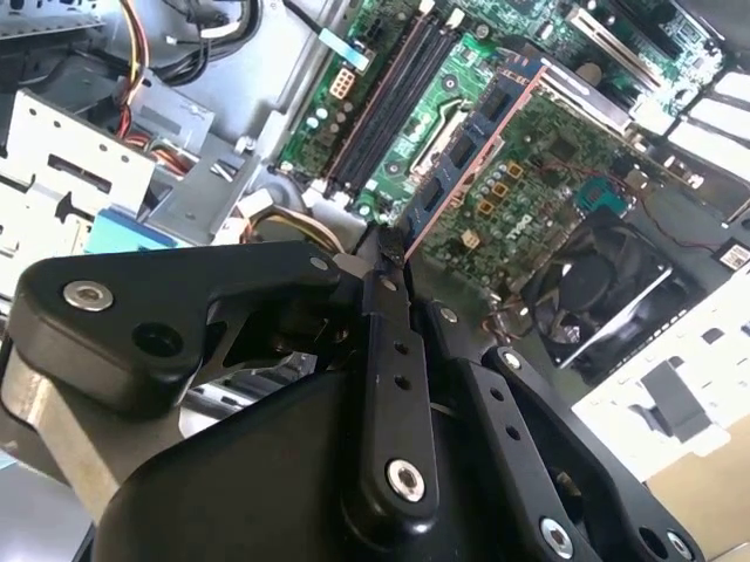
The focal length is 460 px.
Q: Of the two, the fan and the ram, which is closest to the camera?
A: The ram
Q: Measure the width of the fan from the image.
A: 0.094 metres
